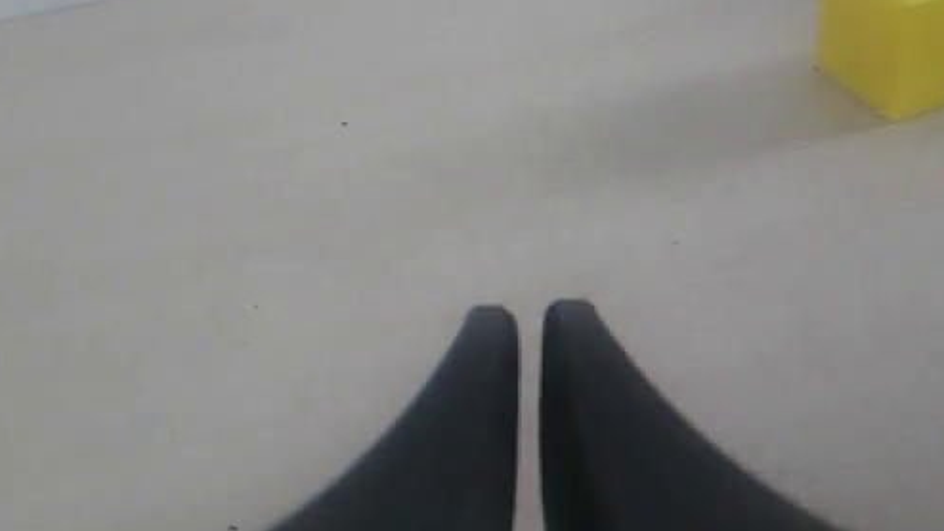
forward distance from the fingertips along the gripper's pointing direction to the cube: 29.3 centimeters
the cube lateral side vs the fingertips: Right
